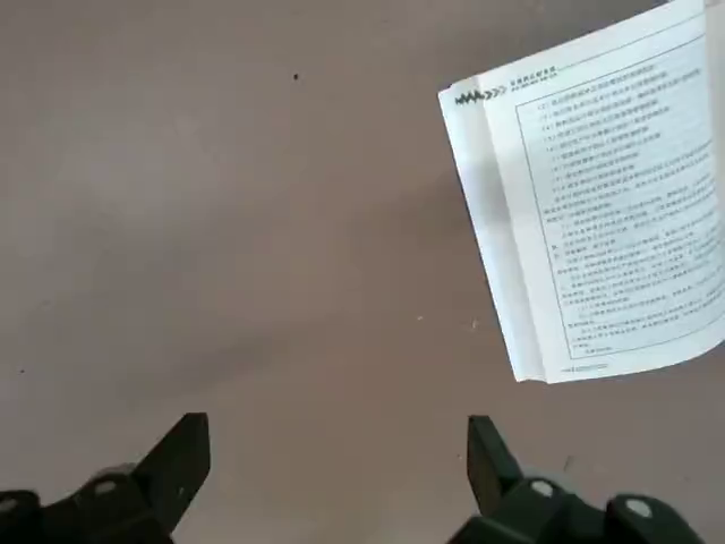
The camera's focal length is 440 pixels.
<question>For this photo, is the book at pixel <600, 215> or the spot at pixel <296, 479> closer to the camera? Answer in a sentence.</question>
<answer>Comparing how far the book at pixel <600, 215> and the spot at pixel <296, 479> are from the camera, the nearer is the book at pixel <600, 215>.</answer>
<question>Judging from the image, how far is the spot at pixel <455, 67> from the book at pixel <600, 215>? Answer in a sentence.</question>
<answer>Going straight from the spot at pixel <455, 67> to the book at pixel <600, 215> covers 13.5 centimeters.</answer>
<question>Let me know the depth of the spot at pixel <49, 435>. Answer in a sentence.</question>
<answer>The distance between the camera and the spot at pixel <49, 435> comes out to 38.0 centimeters.</answer>
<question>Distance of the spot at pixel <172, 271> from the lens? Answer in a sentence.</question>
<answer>Judging by eye, the spot at pixel <172, 271> is 32.8 centimeters from the camera.</answer>
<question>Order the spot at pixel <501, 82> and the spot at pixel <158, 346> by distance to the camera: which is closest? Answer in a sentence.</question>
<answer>The spot at pixel <501, 82> and the spot at pixel <158, 346> differ in depth, and the closer of them is the spot at pixel <501, 82>.</answer>
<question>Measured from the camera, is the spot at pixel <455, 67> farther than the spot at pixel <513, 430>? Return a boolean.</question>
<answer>False</answer>
